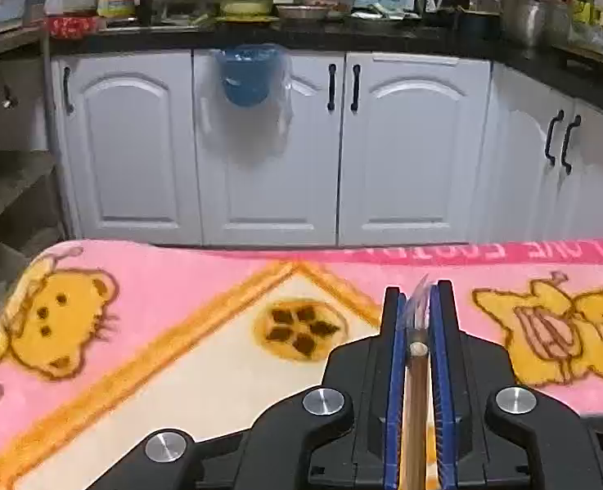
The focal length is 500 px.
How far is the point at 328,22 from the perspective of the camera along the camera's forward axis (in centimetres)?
136.2

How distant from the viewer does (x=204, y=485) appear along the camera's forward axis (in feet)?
0.237

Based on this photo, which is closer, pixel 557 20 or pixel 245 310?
pixel 245 310

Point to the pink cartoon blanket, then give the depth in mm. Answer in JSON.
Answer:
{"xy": [149, 369], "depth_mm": 422}

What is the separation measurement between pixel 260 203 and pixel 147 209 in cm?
34.6

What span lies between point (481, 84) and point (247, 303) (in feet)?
3.484

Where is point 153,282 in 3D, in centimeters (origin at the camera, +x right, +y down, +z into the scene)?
(-16.2, 4.3, 53.4)

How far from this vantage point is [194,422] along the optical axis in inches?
14.65

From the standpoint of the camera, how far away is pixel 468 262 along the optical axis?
571 millimetres

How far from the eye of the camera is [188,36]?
4.006 feet

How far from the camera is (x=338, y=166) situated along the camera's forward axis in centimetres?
140.5

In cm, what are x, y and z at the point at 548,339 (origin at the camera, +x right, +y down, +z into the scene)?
(22.9, 9.6, 43.3)

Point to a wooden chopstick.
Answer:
(412, 475)

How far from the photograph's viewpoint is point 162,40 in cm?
122.5

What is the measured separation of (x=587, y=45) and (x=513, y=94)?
24.0cm

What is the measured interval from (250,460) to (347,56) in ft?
4.246

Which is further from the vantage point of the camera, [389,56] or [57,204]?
[57,204]

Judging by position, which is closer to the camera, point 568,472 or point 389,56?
point 568,472

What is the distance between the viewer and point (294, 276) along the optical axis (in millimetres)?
554
